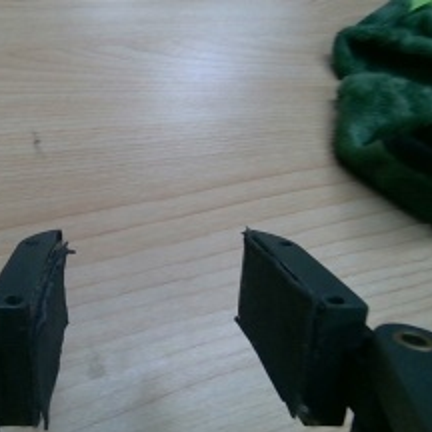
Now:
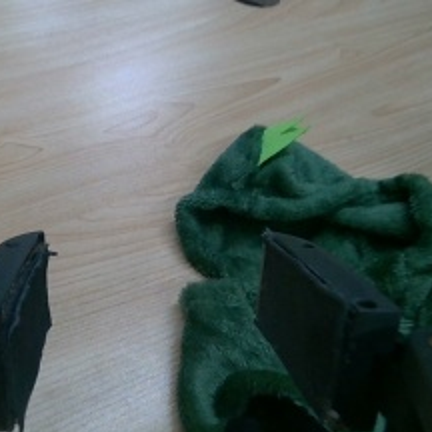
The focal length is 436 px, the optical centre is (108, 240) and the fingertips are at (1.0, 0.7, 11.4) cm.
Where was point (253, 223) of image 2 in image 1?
[395, 58]
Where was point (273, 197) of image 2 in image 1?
[418, 35]
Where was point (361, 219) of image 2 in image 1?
out of view
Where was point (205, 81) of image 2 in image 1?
out of view
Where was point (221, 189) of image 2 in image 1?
[375, 24]
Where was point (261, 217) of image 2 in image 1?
[406, 49]
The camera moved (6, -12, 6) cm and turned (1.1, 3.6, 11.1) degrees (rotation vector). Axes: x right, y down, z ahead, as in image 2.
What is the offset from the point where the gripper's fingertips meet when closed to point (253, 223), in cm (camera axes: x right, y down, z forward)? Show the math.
In image 1: (395, 58)
Lens distortion: small
Corrected for the turn = (395, 58) rotated by (-1.1, -3.6, -11.1) degrees = (318, 27)
Shift in y = 27 - 223 = -196 px
Pixels from centre = 27 - 240 = -213 px
Depth = (focal length · move down - pixels from centre · move ahead) / shift = (436 · (-12) - (-213) · 6) / (-196) = (-5232 - (-1278)) / (-196) = -3954 / (-196) = 20.2 cm
Right of the camera = (x - centre x) · depth / focal length = (253 - 108) · 20.2 / 436 = 6.7 cm
Down from the camera = (y - centre y) · depth / focal length = (223 - 240) · 20.2 / 436 = -0.8 cm
From the fingertips = (right, down, depth) - fingertips = (6.7, -0.8, 20.2) - (1.0, 0.7, 11.4) = (5.7, -1.5, 8.8) cm
Between the fingers? no
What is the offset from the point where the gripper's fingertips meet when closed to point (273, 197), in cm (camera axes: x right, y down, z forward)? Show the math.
In image 1: (418, 35)
Lens distortion: small
Corrected for the turn = (418, 35) rotated by (-1.1, -3.6, -11.1) degrees = (334, 2)
Shift in y = 2 - 197 = -195 px
Pixels from centre = 2 - 240 = -238 px
Depth = (focal length · move down - pixels from centre · move ahead) / shift = (436 · (-12) - (-238) · 6) / (-195) = (-5232 - (-1428)) / (-195) = -3804 / (-195) = 19.5 cm
Right of the camera = (x - centre x) · depth / focal length = (273 - 108) · 19.5 / 436 = 7.4 cm
Down from the camera = (y - centre y) · depth / focal length = (197 - 240) · 19.5 / 436 = -1.9 cm
From the fingertips = (right, down, depth) - fingertips = (7.4, -1.9, 19.5) - (1.0, 0.7, 11.4) = (6.4, -2.6, 8.1) cm
Between the fingers? no
